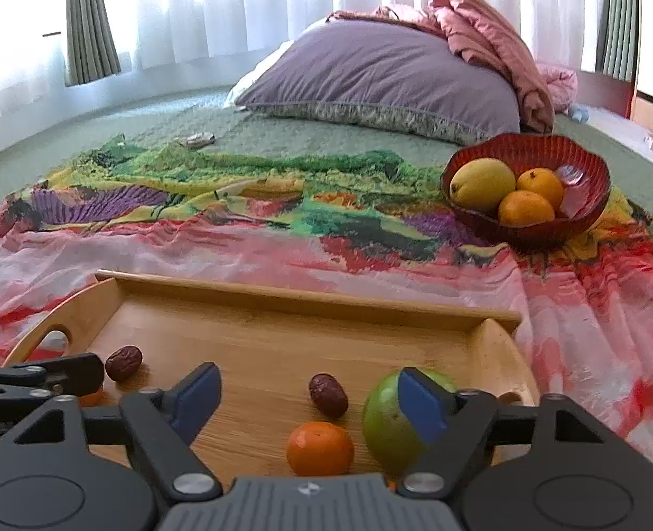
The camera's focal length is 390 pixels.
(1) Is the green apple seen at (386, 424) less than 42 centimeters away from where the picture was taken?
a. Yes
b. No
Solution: a
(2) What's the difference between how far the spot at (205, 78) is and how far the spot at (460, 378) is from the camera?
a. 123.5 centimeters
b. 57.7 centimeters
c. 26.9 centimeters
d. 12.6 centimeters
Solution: a
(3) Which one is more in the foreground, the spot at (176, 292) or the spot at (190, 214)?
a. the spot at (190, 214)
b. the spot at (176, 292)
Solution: b
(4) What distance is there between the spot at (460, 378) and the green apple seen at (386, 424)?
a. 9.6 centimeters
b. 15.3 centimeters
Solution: a
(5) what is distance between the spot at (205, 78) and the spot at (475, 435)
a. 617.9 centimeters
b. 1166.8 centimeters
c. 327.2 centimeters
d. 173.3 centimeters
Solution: d
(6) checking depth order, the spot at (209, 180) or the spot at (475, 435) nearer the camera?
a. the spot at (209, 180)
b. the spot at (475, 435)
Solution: b
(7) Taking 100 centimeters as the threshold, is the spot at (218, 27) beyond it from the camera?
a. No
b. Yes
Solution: b
